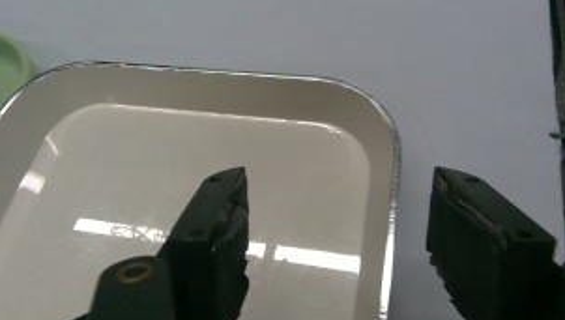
Input: I'm wondering how far the shallow silver metal tray at [189, 128] is from the point at [328, 128]. I need it in millimetres.
Output: roughly 56 mm
